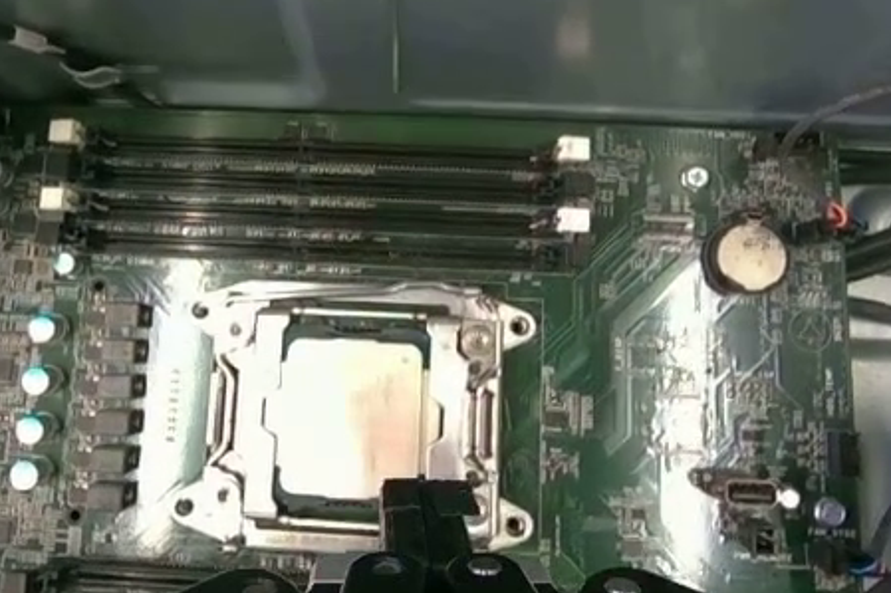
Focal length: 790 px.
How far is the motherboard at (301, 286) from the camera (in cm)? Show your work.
Actual size: about 13.7 cm
Edges: (301, 116), (301, 578)
Size in the image = 578 - 116 = 462 px
Distance = focal length * actual size / size in the image = 790 * 13.7 / 462 = 23.4 cm
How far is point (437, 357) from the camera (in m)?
0.227
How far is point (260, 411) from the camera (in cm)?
22.6
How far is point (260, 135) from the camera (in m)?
0.248
